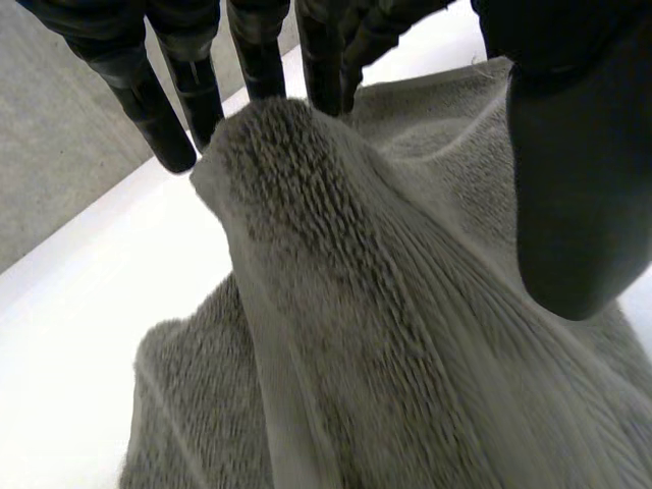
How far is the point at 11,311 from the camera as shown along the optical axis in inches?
18.69

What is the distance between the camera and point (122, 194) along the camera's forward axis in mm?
619

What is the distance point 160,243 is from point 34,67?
37.6 centimetres

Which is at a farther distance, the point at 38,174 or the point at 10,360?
the point at 38,174

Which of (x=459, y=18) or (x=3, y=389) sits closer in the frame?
(x=3, y=389)

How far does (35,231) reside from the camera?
2.036ft

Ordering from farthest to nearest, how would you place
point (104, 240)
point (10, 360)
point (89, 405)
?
point (104, 240)
point (10, 360)
point (89, 405)

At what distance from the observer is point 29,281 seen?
52.2cm

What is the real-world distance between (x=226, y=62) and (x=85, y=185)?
0.33 meters

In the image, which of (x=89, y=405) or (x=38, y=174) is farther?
(x=38, y=174)

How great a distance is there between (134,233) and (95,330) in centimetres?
14.8

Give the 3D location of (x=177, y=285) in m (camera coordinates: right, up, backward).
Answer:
(-0.137, -0.035, -0.367)

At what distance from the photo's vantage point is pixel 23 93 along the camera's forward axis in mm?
571

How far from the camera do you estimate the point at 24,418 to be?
12.54 inches

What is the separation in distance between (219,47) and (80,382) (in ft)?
2.03

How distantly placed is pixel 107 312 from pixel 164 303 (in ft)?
0.23

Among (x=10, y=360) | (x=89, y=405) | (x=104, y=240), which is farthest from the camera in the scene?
(x=104, y=240)

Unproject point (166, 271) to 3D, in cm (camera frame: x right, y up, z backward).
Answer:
(-15.7, -2.3, -39.0)

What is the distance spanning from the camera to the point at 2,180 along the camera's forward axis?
1.905 feet

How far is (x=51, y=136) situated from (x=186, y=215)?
0.33 m

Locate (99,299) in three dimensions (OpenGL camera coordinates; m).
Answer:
(-0.232, -0.052, -0.405)

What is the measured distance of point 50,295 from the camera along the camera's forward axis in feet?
1.51

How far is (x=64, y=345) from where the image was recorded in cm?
36.9
